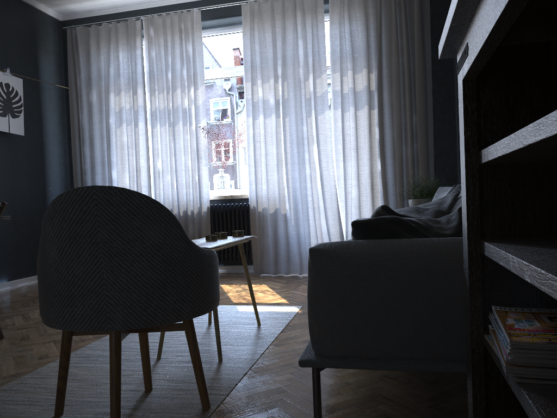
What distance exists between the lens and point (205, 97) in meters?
5.06

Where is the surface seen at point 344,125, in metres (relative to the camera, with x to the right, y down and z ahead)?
(0.64, -0.88, 4.66)

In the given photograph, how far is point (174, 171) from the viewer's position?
5142 millimetres

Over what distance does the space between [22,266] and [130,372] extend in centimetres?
335

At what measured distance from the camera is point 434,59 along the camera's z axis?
4.66 m

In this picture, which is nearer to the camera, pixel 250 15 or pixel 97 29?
pixel 250 15

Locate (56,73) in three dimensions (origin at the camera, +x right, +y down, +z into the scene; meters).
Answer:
(-2.53, -1.64, 5.50)

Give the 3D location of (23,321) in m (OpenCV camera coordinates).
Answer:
(-1.74, 0.71, 3.28)

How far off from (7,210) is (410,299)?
450 centimetres

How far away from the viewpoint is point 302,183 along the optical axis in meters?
4.76

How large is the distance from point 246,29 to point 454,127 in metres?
2.29

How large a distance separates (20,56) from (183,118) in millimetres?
1776

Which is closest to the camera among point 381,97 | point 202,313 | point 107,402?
point 202,313

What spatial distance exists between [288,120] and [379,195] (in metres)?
1.17

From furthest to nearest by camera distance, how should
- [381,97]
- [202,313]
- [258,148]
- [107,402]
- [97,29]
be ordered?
1. [97,29]
2. [258,148]
3. [381,97]
4. [107,402]
5. [202,313]

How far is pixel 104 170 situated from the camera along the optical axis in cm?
536

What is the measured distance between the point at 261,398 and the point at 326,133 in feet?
10.9

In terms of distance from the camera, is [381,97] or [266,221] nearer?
[381,97]

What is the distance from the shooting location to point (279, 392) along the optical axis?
1.87m

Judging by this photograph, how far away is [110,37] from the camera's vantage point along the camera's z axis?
5298mm

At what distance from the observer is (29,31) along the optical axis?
16.8 feet

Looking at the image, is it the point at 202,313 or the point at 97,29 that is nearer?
the point at 202,313

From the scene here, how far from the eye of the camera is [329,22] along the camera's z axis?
472cm
